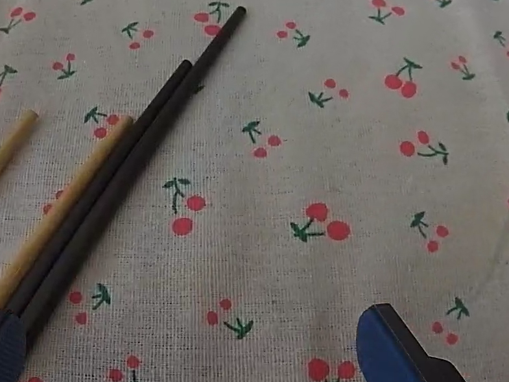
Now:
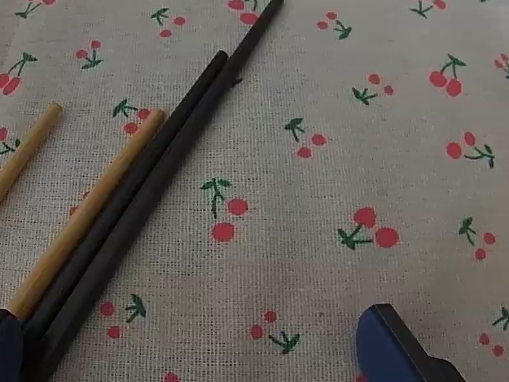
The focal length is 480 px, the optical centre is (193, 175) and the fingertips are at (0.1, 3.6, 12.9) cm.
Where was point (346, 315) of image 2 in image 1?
[297, 303]
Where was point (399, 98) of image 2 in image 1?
[354, 100]
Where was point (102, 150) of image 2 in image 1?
[73, 153]
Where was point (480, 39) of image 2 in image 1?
[438, 42]
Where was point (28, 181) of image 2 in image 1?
[6, 182]
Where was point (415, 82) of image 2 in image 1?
[371, 85]
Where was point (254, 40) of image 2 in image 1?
[216, 50]
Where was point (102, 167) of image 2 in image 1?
[73, 168]
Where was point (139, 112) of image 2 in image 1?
[108, 118]
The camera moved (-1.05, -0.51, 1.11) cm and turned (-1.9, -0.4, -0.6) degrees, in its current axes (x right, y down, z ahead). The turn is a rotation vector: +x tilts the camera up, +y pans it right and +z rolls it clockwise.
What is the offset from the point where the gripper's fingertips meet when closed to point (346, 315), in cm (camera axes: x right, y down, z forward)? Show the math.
Same point in image 1: (297, 303)
Lens distortion: too large to triangulate
Depth ≈ 11.7 cm
Right of the camera ≈ 4.0 cm
Down from the camera ≈ 3.7 cm
From the fingertips = (right, down, depth) − fingertips = (4.0, 3.7, 11.7) − (0.1, 3.6, 12.9) = (3.9, 0.1, -1.2) cm
Between the fingers? maybe
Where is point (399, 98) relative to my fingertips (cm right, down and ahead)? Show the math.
Same point in image 1: (354, 100)
Lens distortion: too large to triangulate
Depth ≈ 14.3 cm
Right of the camera ≈ 6.6 cm
Down from the camera ≈ -2.5 cm
From the fingertips = (right, down, depth) − fingertips = (6.6, -2.5, 14.3) − (0.1, 3.6, 12.9) = (6.5, -6.1, 1.4) cm
Between the fingers? no
